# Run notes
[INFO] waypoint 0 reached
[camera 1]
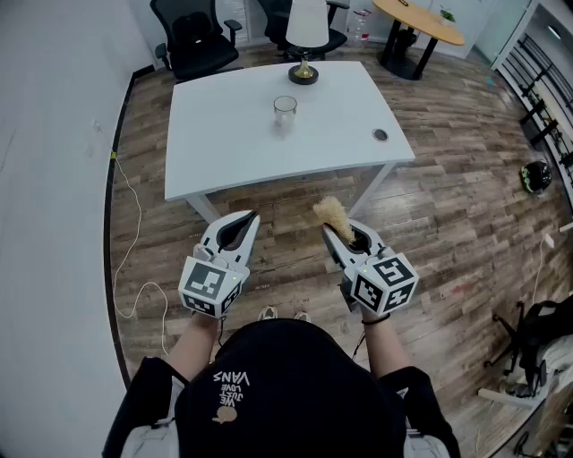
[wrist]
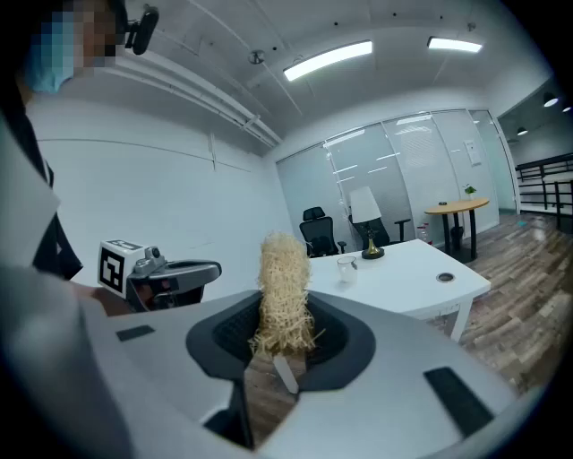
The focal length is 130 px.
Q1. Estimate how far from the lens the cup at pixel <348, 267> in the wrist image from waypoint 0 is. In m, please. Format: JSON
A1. {"value_m": 0.49}

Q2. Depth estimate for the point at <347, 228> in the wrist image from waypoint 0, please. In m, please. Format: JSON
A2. {"value_m": 2.32}

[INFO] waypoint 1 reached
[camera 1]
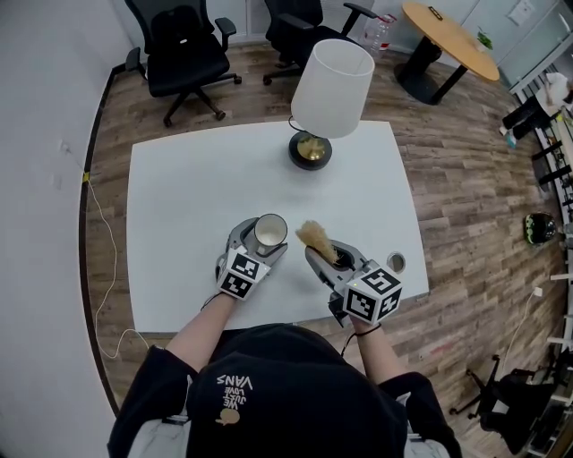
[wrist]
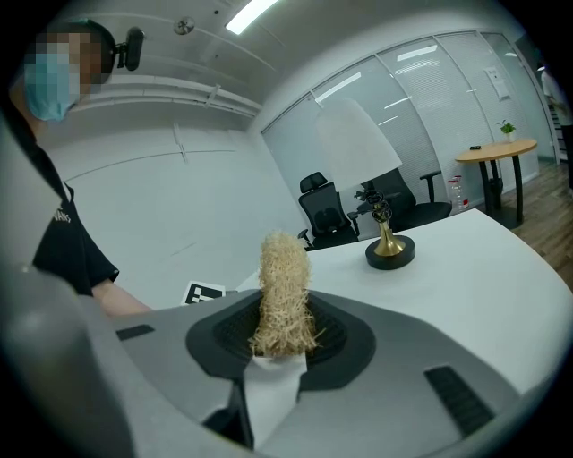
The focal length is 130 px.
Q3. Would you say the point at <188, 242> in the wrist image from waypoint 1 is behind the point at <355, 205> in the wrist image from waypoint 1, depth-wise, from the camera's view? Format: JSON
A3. {"value": false}

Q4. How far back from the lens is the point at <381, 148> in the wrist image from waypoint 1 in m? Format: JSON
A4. {"value_m": 0.20}

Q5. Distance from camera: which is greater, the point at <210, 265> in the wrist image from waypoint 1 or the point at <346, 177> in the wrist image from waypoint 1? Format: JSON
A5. {"value": "point at <210, 265> in the wrist image from waypoint 1"}

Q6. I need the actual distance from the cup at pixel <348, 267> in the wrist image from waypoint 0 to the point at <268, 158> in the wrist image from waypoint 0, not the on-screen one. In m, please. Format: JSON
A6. {"value_m": 2.92}

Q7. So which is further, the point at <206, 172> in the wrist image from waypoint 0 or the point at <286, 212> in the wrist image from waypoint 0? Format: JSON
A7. {"value": "point at <286, 212> in the wrist image from waypoint 0"}

